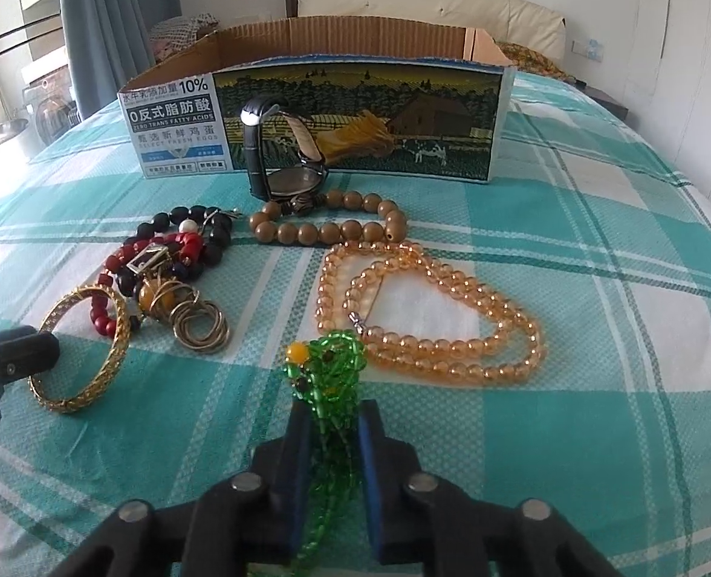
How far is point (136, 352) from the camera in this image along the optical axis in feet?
0.48

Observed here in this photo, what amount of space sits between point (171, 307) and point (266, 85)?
154 millimetres

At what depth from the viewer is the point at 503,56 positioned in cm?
23.0

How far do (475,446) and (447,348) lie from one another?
41mm

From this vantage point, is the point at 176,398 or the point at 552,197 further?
the point at 552,197

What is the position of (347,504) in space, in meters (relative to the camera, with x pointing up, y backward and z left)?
(-0.069, -0.105, 0.002)

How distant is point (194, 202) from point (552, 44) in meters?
2.55

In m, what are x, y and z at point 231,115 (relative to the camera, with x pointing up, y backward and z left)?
(0.121, -0.227, 0.083)

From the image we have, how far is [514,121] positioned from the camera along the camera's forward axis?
0.35 m

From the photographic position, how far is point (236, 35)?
0.34 metres

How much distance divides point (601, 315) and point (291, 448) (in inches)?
6.47

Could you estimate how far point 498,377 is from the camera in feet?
0.45

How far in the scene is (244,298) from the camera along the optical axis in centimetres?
17.0

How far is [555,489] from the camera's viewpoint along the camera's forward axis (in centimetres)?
10.4

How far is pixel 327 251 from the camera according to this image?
0.638ft

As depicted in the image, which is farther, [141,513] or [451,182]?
[451,182]

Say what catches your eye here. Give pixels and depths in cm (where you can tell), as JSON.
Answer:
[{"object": "brown wooden bead bracelet", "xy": [334, 230]}, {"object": "amber bead necklace", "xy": [430, 318]}, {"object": "black bead bracelet", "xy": [194, 224]}, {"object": "black-strapped wristwatch", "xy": [279, 154], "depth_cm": 24.9}, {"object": "green bead necklace", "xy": [331, 372]}, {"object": "open cardboard egg box", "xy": [370, 118], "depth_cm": 22.3}]

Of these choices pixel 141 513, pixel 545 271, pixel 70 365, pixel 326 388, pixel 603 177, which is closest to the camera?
pixel 141 513
